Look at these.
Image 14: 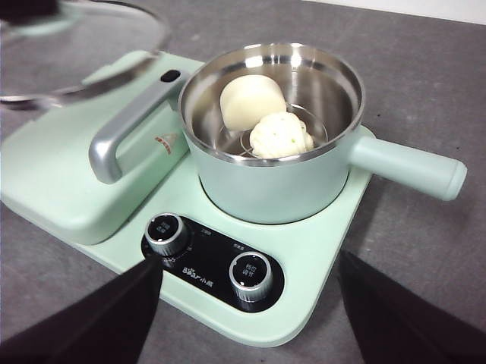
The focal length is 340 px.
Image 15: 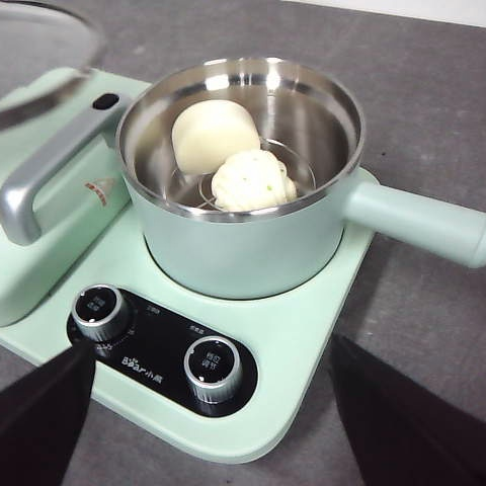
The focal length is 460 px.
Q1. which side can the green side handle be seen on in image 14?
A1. right

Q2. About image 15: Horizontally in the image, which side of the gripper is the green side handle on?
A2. right

